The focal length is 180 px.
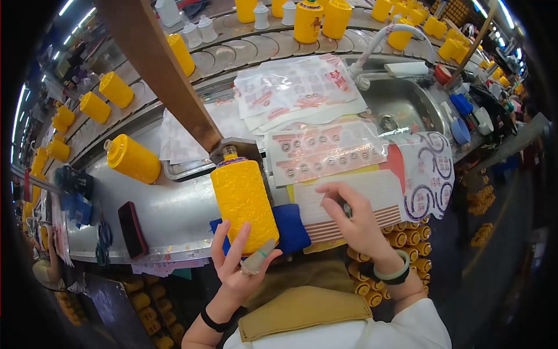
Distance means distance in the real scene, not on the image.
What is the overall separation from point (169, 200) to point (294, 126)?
382 mm

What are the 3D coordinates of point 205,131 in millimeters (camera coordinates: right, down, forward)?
(-126, -59, 259)

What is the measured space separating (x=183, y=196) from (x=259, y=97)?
1.094 ft

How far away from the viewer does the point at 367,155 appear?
424mm

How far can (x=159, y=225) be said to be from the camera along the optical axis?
1.222 feet

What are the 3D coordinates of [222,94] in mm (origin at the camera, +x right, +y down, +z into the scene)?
(-185, -222, 480)

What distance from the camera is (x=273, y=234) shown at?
11.17 inches

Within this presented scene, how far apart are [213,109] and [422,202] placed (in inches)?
25.97

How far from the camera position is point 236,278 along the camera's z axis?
215 millimetres

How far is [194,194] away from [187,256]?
163 mm

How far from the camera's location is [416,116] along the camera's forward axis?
57.6cm

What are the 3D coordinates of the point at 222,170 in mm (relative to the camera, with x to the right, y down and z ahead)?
(-99, 2, 273)

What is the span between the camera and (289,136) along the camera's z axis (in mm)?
437

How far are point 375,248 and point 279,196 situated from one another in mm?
245

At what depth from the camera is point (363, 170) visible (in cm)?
41.2

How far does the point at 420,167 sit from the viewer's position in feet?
1.383

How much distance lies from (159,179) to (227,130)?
240 mm

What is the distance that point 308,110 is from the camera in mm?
457
